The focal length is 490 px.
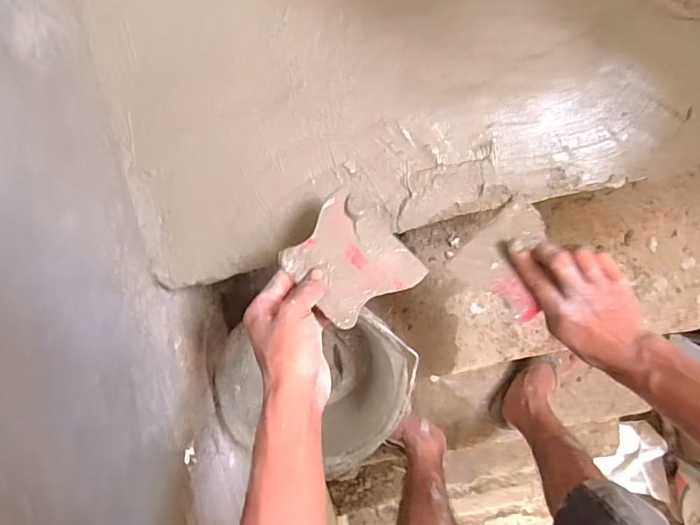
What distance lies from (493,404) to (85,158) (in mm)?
948

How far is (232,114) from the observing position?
1.826 ft

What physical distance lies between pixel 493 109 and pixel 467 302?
357 mm

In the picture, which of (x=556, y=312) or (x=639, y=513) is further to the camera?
(x=639, y=513)

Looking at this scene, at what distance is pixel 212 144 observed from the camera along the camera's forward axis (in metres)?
0.561

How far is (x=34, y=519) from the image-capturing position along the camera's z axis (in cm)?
33.3

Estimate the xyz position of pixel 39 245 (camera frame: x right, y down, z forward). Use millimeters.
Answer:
(-249, -14, 396)

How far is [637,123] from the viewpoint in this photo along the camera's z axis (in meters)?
0.563

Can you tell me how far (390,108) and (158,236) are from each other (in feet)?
1.007

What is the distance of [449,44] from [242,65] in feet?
0.753

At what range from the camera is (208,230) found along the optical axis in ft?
1.889

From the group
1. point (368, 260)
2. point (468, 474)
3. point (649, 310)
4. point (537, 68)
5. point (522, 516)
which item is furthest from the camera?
point (522, 516)

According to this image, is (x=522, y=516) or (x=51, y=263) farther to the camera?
(x=522, y=516)

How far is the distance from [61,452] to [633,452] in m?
2.598

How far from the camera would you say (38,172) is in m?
0.414

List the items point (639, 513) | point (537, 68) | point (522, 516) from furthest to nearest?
point (522, 516) → point (639, 513) → point (537, 68)

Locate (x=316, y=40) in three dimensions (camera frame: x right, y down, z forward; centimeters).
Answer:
(-3.7, -24.4, 54.5)

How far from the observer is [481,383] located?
3.603ft

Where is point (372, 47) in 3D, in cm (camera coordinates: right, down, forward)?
(2.5, -23.7, 54.6)

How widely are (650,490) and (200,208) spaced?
259.3 cm

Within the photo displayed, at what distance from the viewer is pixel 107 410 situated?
442 mm

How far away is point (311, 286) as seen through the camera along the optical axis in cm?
45.7

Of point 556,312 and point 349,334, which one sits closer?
point 556,312
